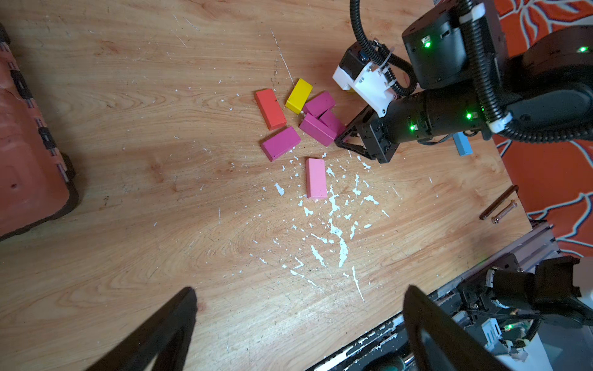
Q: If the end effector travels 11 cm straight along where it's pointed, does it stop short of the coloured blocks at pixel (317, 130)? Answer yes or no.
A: yes
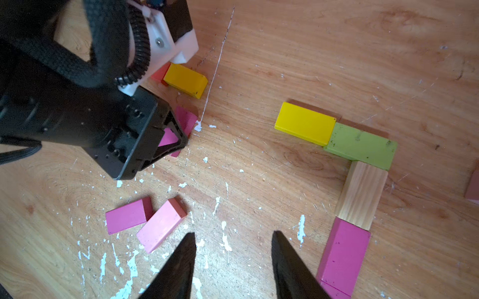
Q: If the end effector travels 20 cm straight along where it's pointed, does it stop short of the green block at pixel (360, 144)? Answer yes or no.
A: no
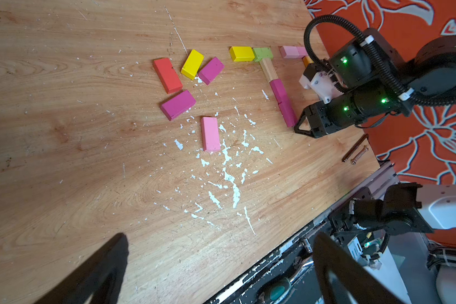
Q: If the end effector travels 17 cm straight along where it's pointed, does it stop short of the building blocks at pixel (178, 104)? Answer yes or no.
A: yes
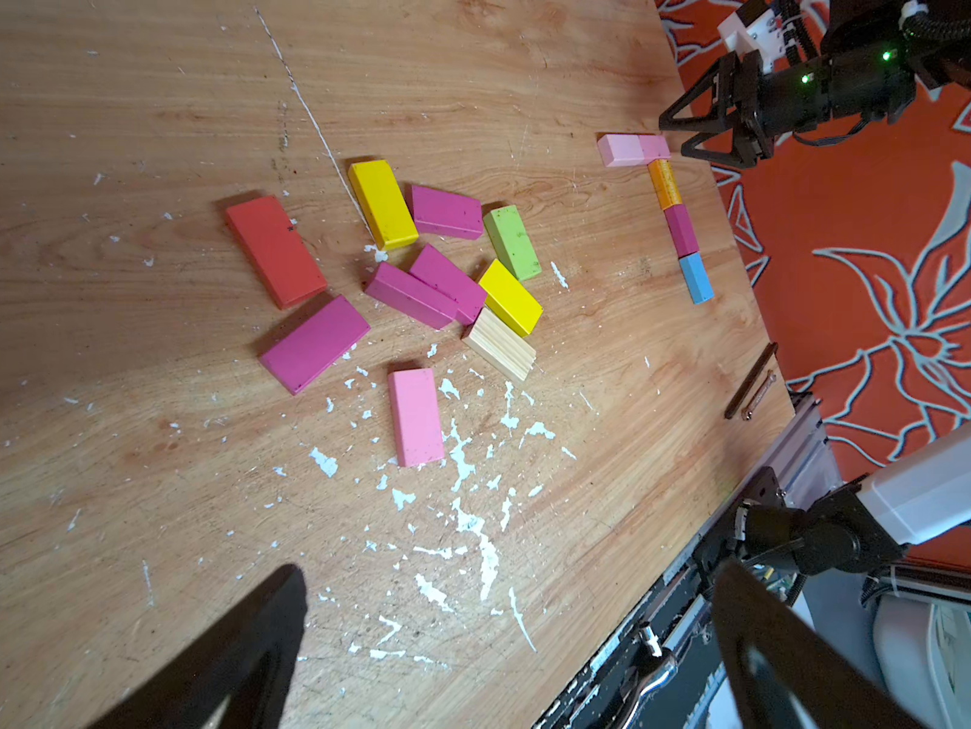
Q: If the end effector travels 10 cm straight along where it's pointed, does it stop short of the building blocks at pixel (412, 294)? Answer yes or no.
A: yes
